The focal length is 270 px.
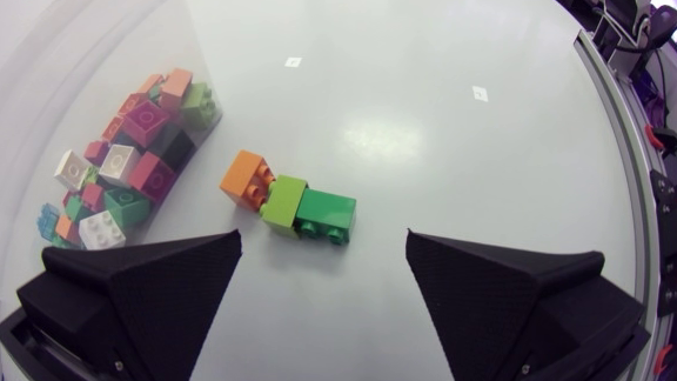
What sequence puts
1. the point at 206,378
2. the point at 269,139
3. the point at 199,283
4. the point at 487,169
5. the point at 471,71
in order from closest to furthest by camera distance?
the point at 199,283
the point at 206,378
the point at 487,169
the point at 269,139
the point at 471,71

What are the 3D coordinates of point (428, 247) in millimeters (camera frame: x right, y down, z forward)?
(30, 20, 85)

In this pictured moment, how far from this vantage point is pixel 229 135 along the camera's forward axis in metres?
0.219

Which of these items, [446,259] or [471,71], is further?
[471,71]

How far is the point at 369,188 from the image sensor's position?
0.627 feet

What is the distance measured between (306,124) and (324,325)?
0.157m

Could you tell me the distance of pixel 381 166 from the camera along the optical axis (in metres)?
0.198

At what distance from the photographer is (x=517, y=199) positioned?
0.179 meters

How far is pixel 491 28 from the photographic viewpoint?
10.84 inches

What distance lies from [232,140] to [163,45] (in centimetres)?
10.5

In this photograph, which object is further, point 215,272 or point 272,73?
point 272,73

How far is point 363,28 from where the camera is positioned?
0.275m

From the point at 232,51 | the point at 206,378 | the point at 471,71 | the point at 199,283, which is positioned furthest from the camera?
the point at 232,51

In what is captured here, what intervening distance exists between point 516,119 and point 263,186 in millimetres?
235

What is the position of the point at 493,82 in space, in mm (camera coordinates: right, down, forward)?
(165, -109, 230)

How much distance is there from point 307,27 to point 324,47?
0.054 meters

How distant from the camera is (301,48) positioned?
0.264 metres

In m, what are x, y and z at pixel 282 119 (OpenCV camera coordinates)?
(-0.048, -0.062, 0.223)

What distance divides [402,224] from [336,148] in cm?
7.7

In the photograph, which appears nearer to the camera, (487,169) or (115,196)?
(115,196)

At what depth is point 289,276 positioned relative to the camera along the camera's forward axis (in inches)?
6.64

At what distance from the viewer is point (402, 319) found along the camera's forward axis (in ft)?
0.502

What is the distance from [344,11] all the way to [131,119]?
0.967ft
